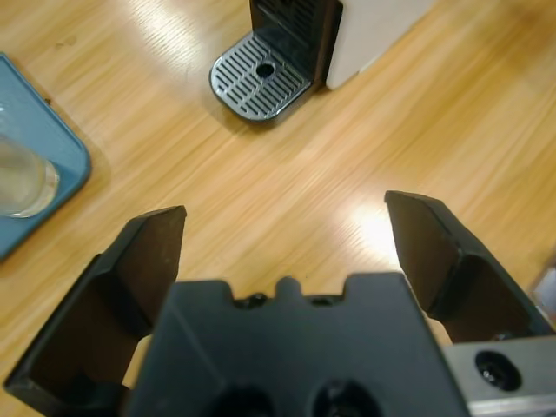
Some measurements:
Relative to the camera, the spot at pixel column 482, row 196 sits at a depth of 0.256 meters.
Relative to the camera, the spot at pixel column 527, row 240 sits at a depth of 0.249 meters.
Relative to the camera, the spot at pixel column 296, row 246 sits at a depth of 0.244 meters.
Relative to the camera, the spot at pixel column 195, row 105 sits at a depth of 0.269 meters.
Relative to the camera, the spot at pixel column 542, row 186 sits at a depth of 0.260 meters.
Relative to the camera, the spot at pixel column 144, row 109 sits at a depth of 0.267 meters.
